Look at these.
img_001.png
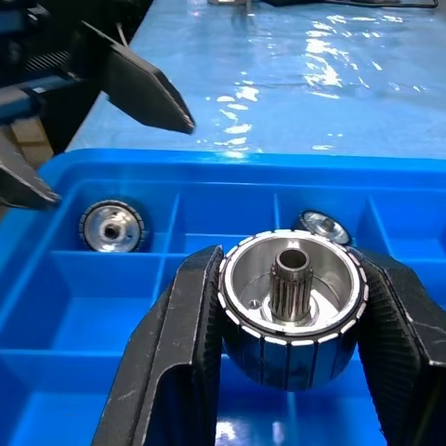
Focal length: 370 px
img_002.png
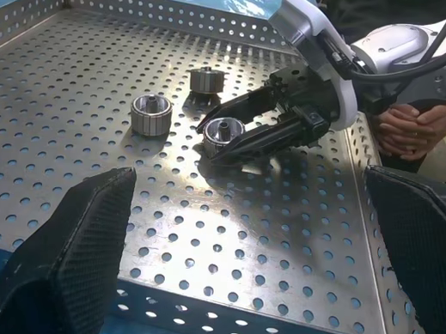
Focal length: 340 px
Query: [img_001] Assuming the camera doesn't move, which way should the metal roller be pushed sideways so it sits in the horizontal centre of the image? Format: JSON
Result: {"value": "left"}
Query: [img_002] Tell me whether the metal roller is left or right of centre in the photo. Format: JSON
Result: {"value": "left"}
